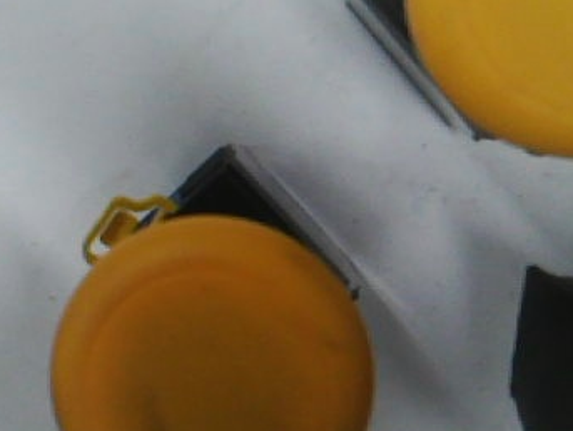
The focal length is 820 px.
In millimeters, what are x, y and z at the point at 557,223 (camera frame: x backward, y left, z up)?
(-167, -53, -1)

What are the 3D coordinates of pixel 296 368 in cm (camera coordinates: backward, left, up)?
(-9.6, -0.1, -1.7)

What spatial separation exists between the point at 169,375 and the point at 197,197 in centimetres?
5.1

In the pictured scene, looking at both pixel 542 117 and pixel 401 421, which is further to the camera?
pixel 401 421

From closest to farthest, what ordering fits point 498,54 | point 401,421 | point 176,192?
point 498,54 < point 176,192 < point 401,421

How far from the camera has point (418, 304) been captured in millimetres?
170

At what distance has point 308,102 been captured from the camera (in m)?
0.163

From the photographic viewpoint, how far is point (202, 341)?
0.095 metres

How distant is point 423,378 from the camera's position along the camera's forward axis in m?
0.172

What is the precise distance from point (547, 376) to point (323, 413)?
34mm

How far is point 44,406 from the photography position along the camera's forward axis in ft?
0.570

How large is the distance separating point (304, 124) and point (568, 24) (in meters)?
0.081

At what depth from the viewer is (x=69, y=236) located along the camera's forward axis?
16.7cm

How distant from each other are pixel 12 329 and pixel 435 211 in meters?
0.090

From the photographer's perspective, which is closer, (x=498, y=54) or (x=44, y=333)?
(x=498, y=54)

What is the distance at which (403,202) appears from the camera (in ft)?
0.547

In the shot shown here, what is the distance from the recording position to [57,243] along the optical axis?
16.8 cm

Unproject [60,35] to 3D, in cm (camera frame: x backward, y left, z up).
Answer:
(-16.0, 4.5, 3.6)

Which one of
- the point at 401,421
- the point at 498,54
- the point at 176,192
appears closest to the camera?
the point at 498,54

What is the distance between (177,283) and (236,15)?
0.081 meters

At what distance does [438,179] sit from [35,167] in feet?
0.266

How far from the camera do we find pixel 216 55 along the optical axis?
6.36 inches

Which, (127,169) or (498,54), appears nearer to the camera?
(498,54)
